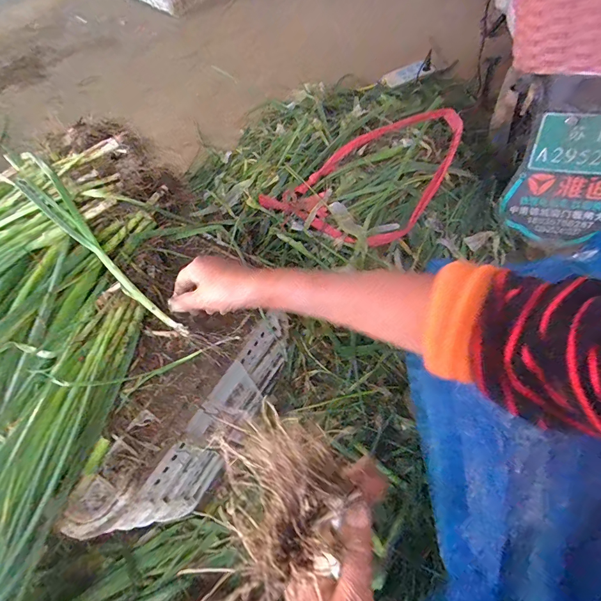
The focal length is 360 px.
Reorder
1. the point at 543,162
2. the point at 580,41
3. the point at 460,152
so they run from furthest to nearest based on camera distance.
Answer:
the point at 460,152, the point at 543,162, the point at 580,41

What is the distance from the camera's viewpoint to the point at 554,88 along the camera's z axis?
546 millimetres

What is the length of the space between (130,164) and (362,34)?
4.217ft

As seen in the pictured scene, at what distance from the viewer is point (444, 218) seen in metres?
0.707

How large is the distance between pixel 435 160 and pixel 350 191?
166mm

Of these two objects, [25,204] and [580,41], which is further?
[25,204]

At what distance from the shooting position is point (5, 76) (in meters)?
1.125

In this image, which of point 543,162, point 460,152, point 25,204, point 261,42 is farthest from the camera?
point 261,42

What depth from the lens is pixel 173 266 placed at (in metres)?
0.528

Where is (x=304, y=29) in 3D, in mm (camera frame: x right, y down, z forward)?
(14, -1093, 1444)

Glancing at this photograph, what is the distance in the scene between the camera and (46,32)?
3.867ft

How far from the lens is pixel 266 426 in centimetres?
72.3

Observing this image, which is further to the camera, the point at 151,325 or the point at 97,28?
the point at 97,28

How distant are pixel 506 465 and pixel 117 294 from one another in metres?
0.492

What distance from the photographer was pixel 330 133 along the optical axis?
729 mm

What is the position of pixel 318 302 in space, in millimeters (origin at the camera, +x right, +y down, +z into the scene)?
(17, 2, 343)

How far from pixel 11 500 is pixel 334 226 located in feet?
1.942

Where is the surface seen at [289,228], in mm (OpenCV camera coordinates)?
(-21, -141, 699)

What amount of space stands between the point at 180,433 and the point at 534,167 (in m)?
0.731

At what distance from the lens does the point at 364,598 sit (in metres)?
0.202

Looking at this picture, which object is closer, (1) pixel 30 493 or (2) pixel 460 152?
(1) pixel 30 493

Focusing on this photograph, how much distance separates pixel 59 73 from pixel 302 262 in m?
1.109

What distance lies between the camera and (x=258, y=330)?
0.590 metres
